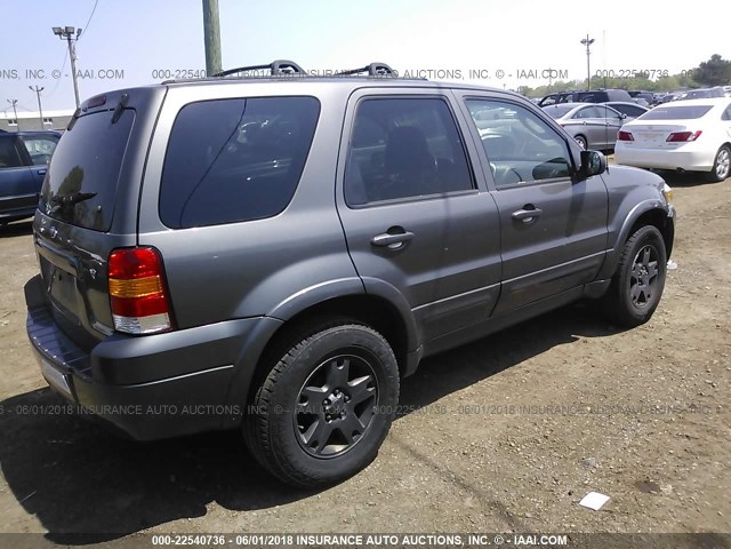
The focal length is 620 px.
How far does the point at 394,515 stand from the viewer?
2758mm

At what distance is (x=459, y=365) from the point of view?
431cm

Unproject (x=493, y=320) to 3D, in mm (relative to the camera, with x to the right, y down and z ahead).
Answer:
(780, 281, 3762)

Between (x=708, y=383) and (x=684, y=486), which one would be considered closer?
(x=684, y=486)

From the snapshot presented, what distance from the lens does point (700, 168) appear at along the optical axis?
419 inches

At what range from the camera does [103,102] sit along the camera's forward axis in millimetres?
2910

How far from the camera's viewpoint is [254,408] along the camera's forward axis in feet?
8.88

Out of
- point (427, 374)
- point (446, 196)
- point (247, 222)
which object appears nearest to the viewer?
point (247, 222)

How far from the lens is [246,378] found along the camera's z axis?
2.63 metres

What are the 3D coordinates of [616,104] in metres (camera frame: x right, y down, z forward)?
(6.87, -4.65, 17.00)

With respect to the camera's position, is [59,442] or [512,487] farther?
[59,442]

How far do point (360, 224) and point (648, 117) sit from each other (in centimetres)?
1056

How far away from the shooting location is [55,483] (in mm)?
3059

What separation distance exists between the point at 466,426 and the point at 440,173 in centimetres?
142

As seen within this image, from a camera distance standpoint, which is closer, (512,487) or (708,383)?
(512,487)

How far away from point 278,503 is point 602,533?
1424 millimetres

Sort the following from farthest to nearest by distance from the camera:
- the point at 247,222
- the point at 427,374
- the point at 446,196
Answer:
the point at 427,374, the point at 446,196, the point at 247,222

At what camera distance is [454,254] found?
336 centimetres

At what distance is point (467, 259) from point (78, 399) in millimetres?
2057

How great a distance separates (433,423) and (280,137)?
1816 mm

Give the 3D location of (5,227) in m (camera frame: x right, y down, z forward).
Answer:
(-6.18, -0.81, 10.64)

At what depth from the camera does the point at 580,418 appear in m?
3.54

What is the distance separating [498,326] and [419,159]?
3.90 feet
